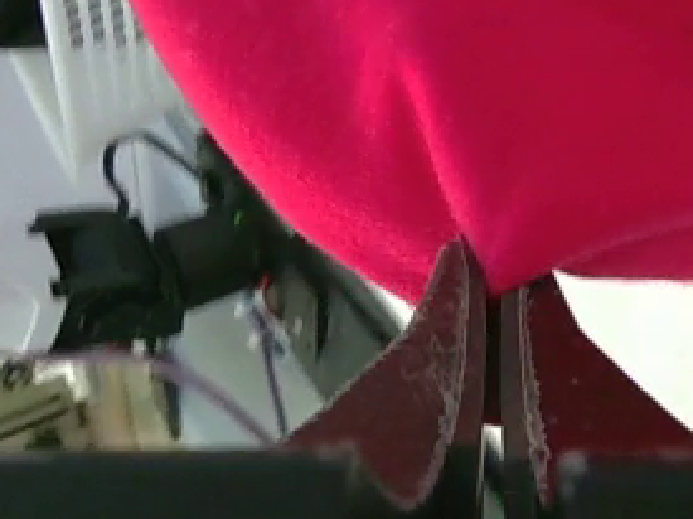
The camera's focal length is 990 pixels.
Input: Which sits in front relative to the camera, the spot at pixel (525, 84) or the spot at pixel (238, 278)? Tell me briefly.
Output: The closer one is the spot at pixel (525, 84).
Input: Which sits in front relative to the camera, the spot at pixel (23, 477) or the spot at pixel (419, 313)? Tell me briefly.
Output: The closer one is the spot at pixel (23, 477).
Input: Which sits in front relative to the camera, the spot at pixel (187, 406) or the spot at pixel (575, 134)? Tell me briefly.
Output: The closer one is the spot at pixel (575, 134).
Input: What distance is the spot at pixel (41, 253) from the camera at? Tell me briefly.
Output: The camera is 0.631 meters from the spot at pixel (41, 253).
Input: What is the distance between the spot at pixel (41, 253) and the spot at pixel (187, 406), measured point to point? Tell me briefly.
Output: I get 0.532 meters.
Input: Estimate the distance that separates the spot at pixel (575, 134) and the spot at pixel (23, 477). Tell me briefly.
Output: Somewhere around 0.126 meters.
